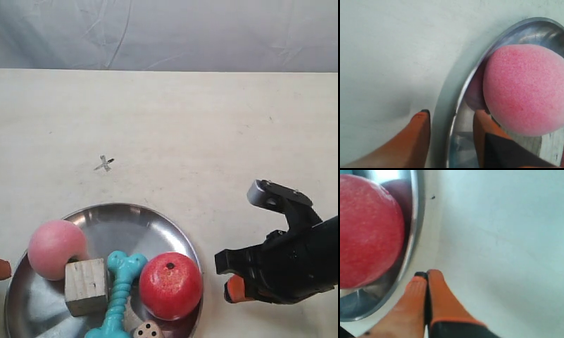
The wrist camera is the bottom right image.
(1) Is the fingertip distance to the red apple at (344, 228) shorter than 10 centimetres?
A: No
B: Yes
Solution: B: Yes
